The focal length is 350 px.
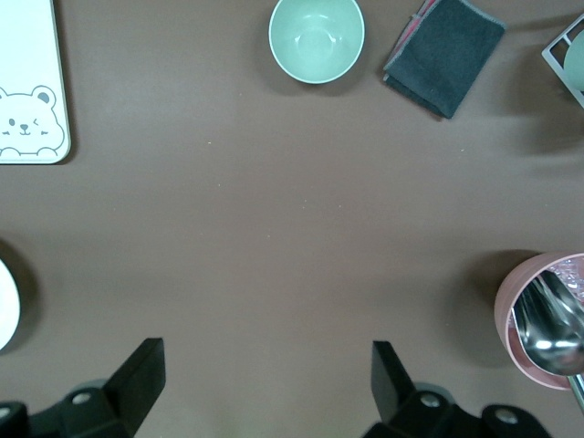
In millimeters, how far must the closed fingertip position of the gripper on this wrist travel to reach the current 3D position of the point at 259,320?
430

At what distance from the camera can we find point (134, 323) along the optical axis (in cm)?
58.5

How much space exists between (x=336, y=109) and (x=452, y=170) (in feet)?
0.640

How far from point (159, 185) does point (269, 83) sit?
226 millimetres

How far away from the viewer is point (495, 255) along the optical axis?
1.798ft

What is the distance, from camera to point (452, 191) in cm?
53.1

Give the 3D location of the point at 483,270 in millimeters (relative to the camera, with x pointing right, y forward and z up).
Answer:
(298, 553, -79)

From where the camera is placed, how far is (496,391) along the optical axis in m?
0.592

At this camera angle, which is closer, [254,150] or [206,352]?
[254,150]

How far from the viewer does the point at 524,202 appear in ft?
1.745

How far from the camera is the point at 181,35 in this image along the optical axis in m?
0.498

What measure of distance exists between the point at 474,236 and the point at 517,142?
0.151 metres

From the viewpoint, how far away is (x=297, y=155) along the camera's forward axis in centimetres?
52.7

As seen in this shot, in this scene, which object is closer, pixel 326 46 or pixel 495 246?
pixel 326 46

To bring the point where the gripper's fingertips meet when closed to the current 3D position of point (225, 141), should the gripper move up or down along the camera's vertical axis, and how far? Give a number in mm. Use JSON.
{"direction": "up", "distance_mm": 177}

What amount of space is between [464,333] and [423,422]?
553 mm

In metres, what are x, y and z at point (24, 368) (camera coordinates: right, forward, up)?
(-0.467, 0.606, -0.256)

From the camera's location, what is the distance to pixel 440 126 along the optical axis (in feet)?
1.686

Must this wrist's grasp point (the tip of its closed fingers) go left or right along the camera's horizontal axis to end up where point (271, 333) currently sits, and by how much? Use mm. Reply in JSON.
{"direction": "left", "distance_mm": 27}

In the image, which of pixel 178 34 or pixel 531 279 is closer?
pixel 531 279

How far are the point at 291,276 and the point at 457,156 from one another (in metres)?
0.311

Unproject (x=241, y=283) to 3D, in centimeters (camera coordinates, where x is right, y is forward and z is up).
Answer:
(-8.5, 56.7, -10.1)

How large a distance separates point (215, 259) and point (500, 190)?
450mm

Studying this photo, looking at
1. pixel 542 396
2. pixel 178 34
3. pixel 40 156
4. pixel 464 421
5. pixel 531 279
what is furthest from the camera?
pixel 542 396

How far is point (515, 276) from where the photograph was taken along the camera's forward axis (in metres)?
0.496

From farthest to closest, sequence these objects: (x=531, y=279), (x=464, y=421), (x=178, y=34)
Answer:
1. (x=178, y=34)
2. (x=531, y=279)
3. (x=464, y=421)

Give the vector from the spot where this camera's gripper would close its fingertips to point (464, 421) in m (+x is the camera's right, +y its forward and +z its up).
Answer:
(0.060, -0.062, 0.001)
